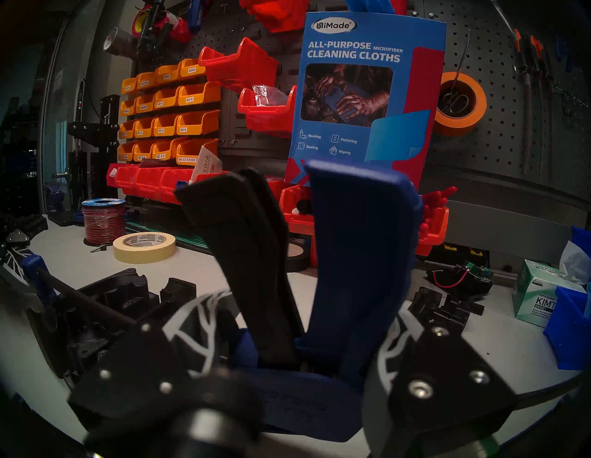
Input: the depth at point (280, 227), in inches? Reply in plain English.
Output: The depth of point (280, 227) is 2.7in.
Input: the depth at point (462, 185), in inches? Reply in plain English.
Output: The depth of point (462, 185) is 16.0in.
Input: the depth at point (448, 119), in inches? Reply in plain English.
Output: The depth of point (448, 119) is 13.6in.
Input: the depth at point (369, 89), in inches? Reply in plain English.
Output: The depth of point (369, 89) is 10.1in.
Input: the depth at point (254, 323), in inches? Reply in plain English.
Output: The depth of point (254, 323) is 3.1in.
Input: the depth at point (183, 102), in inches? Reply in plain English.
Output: The depth of point (183, 102) is 21.0in.
